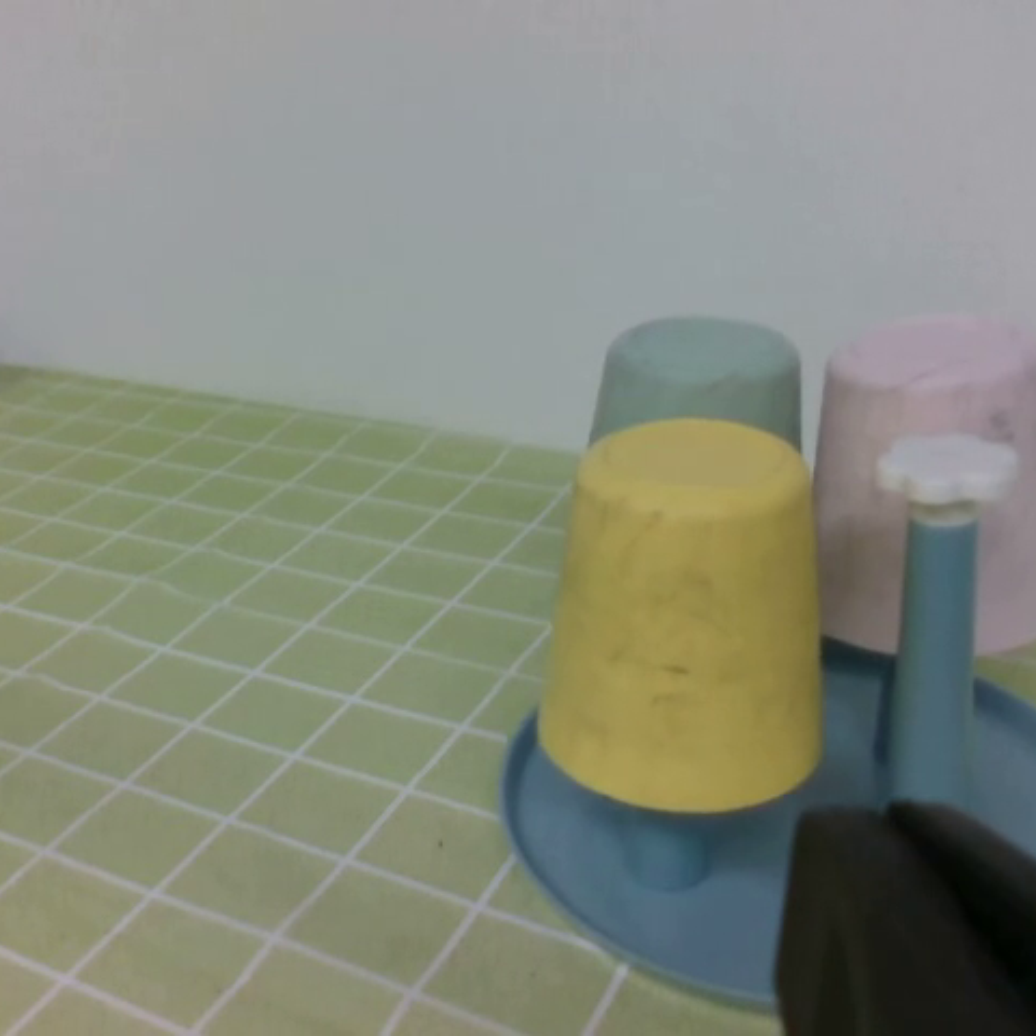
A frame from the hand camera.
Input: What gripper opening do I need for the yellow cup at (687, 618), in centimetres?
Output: 6.6 centimetres
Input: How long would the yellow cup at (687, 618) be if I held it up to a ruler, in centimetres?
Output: 10.2 centimetres
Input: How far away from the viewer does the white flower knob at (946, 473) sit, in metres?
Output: 0.310 metres
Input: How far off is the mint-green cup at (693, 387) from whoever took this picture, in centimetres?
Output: 37.8 centimetres
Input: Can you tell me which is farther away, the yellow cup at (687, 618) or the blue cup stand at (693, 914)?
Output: The blue cup stand
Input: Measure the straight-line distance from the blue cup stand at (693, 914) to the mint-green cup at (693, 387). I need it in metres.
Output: 0.154 metres
